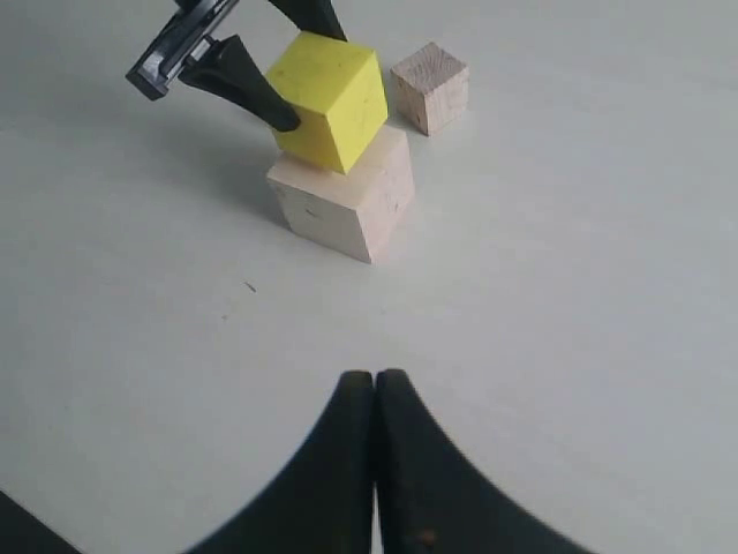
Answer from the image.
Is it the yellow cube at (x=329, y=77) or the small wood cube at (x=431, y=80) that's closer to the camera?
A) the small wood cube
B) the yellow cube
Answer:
B
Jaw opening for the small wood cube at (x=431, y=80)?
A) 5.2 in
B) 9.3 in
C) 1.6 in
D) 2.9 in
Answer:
D
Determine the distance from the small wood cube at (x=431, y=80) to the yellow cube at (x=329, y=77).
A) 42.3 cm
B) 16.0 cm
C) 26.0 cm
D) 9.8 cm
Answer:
B
